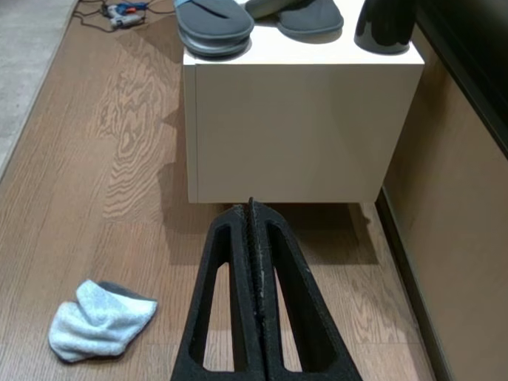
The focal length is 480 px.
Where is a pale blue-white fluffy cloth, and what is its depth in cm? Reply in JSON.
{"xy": [97, 324], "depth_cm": 83.3}
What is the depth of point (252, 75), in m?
0.757
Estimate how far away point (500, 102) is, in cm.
68.1
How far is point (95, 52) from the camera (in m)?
1.597
